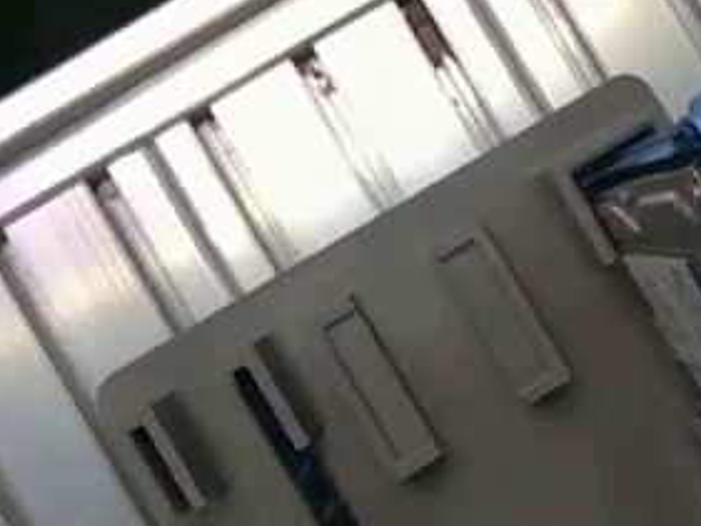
**Is the spot at <682, 228> or the spot at <56, 128> the nearer one?**
The spot at <682, 228>.

**What is the distance between the camera and the spot at <310, 387>? A rough figure will do.**
32 centimeters.

**Quick one: depth of the spot at <106, 225>? A rough figure will do.**
34 centimeters.

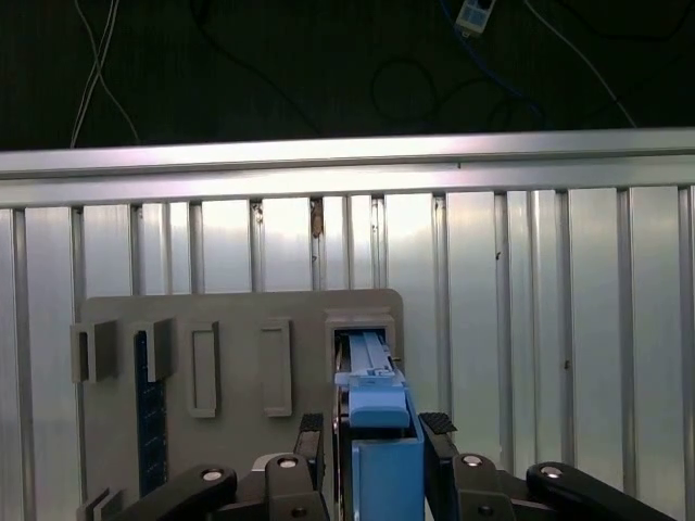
**Is the spot at <313, 378> or the spot at <443, 75> the nearer one?**
The spot at <313, 378>.

**What is the distance between the camera and the spot at <419, 126>? A rough figure will do.**
109 centimeters.

**Quick one: depth of the spot at <509, 110>? A rough figure will do.**
108 centimeters.

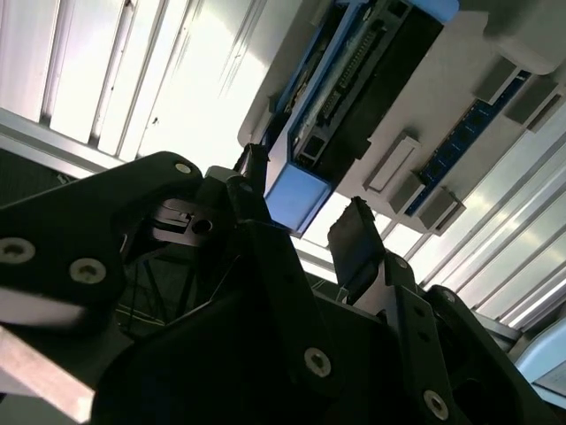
**Is the spot at <162, 204> or the spot at <488, 72> the nearer one?**
The spot at <162, 204>.

**What is the distance between the camera and the spot at <62, 255>? A rough figure will do.**
6 centimeters.

**Quick one: depth of the spot at <171, 294>? A rough figure will do.**
139 centimeters.

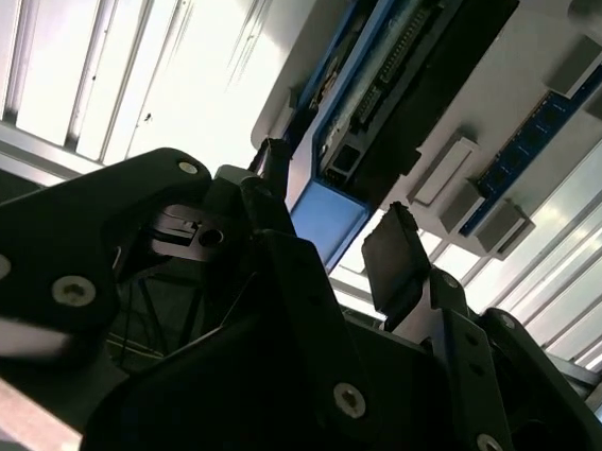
**Is the spot at <44, 378> or the spot at <276, 250> the nearer one?**
The spot at <44, 378>.

**What is the distance between the camera and the spot at <553, 425>? A rough figure will do.**
9 centimeters.

**Quick one: depth of the spot at <81, 208>? A rough figure will do.**
8 centimeters.

